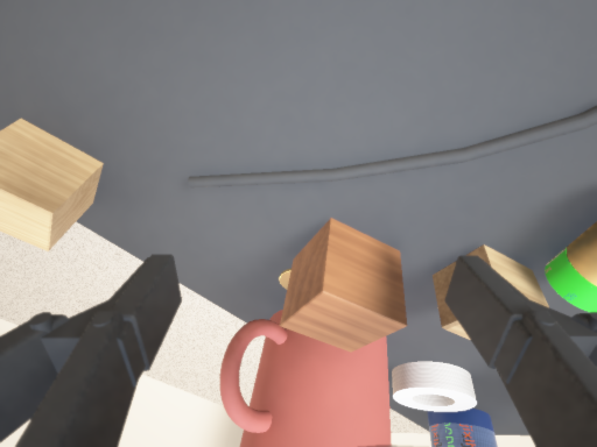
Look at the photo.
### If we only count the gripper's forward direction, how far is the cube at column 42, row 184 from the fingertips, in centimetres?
about 2.4 centimeters

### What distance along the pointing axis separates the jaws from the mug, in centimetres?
about 1.6 centimeters

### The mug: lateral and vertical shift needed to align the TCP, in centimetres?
0.1 centimeters left and 8.7 centimeters down

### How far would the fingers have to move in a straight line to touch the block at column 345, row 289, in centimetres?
about 1.5 centimeters

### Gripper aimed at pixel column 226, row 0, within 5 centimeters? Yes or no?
no

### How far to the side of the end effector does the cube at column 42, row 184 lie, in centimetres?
10.5 centimeters left

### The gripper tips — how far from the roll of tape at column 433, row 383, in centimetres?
about 17.9 centimeters

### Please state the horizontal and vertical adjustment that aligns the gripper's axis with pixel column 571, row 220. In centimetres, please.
10.3 centimeters right and 1.5 centimeters up

